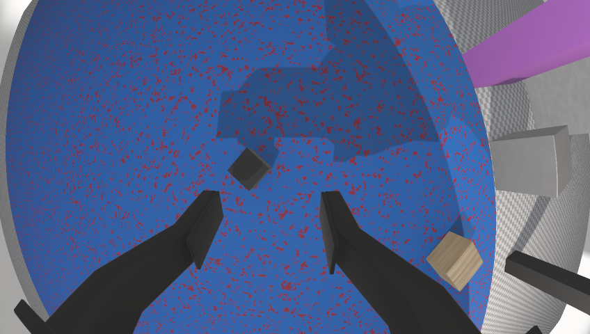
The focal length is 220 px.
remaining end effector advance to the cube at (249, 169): 3 cm.
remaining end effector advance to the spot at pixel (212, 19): 9 cm.
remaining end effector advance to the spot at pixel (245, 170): 3 cm.
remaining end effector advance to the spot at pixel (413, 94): 7 cm.
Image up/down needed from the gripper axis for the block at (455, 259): Down.
